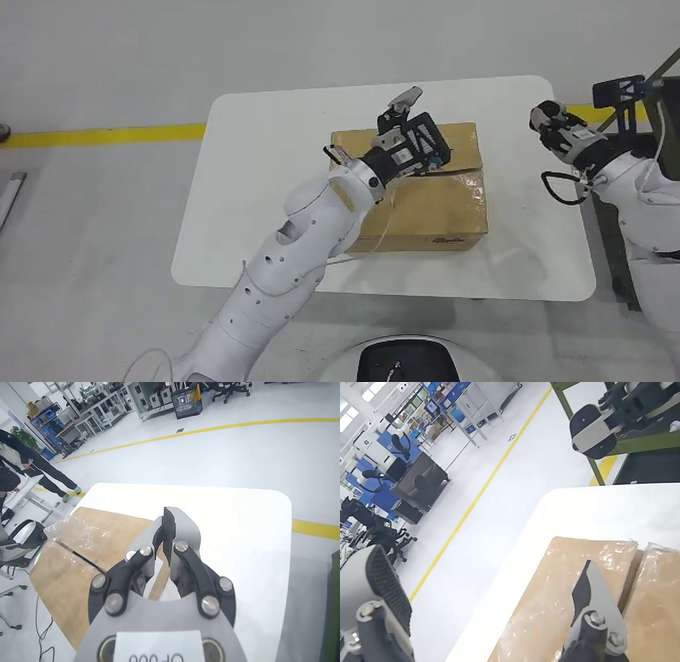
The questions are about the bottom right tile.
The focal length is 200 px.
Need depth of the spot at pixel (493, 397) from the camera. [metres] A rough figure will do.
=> 3.96m
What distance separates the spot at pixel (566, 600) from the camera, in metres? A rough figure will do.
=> 0.23m
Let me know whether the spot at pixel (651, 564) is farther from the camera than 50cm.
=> nope
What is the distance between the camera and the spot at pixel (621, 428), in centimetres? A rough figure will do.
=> 23cm
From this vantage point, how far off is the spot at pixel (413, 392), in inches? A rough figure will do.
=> 242in
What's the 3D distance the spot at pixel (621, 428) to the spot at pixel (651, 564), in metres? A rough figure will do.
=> 0.15m
